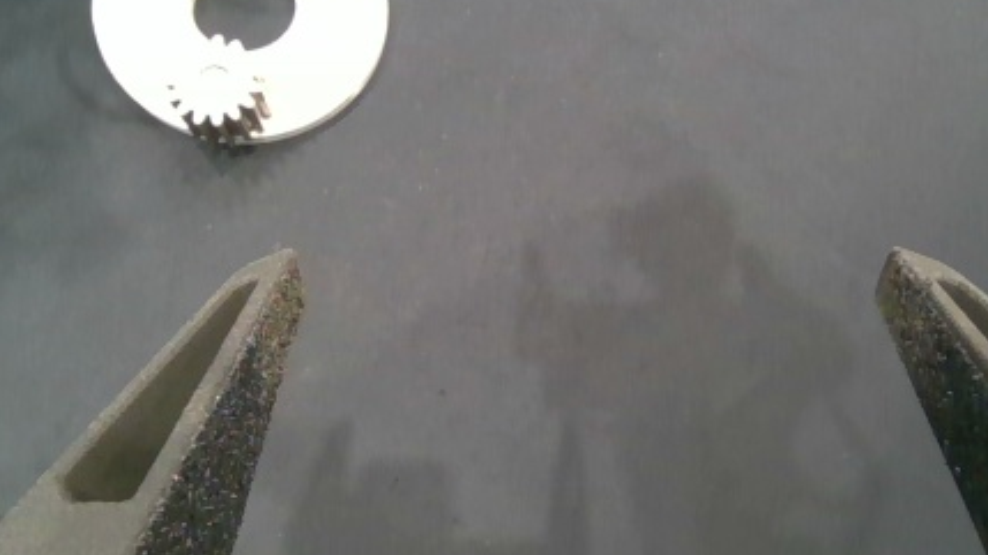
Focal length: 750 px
Jaw opening for the gear near column 217, row 97? (in millimetres) Format: JSON

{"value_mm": 36}

Report the depth value at the gear near column 217, row 97. (in millimetres) Format: JSON

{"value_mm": 337}

